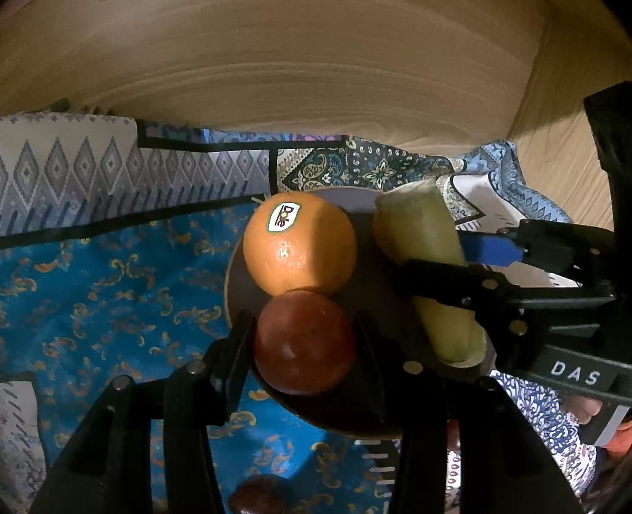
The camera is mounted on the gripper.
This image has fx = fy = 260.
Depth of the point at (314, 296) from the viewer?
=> Around 11.5 cm.
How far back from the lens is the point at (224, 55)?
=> Around 14.5 cm.
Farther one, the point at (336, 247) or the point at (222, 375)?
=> The point at (336, 247).
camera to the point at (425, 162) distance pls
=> Around 26.0 cm.
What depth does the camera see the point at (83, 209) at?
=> Around 9.0 cm.
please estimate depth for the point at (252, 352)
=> Around 10.3 cm.
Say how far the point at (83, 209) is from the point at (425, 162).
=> Around 30.3 cm.
